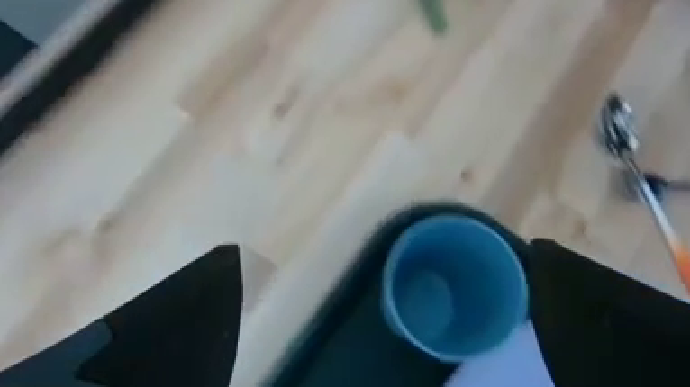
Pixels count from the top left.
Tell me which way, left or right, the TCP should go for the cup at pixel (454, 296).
Right
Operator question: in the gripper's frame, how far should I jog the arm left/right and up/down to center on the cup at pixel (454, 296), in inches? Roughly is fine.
Right: 3 in / down: 7 in
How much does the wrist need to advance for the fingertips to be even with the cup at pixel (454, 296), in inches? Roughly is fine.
About 11 in
